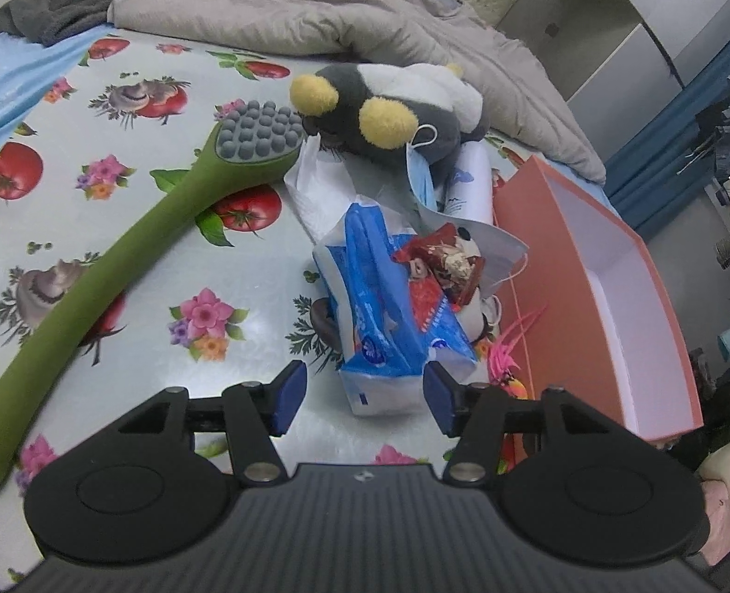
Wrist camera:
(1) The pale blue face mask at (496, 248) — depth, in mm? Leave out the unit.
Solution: 323
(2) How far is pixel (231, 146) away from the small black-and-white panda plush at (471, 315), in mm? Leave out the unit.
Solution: 259
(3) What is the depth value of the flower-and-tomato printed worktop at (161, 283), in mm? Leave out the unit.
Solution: 236
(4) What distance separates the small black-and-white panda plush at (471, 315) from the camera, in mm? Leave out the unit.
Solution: 295
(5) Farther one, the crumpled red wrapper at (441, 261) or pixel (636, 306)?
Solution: pixel (636, 306)
